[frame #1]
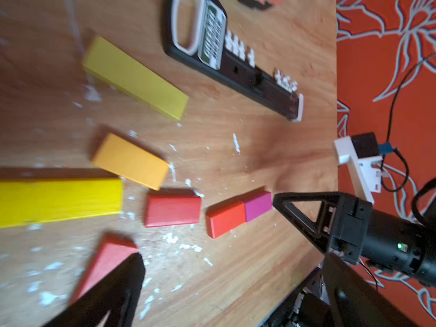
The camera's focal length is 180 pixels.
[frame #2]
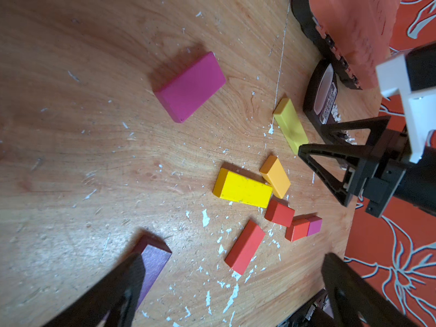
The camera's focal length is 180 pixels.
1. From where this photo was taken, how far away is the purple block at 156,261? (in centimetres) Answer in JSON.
{"result_cm": 16.6}
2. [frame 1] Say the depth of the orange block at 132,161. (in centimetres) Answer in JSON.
{"result_cm": 17.8}
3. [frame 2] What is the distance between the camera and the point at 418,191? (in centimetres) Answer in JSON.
{"result_cm": 16.3}
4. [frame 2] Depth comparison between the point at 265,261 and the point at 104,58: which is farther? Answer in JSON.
{"result": "point at 265,261"}
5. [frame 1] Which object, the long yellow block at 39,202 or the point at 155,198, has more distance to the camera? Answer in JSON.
{"result": "point at 155,198"}
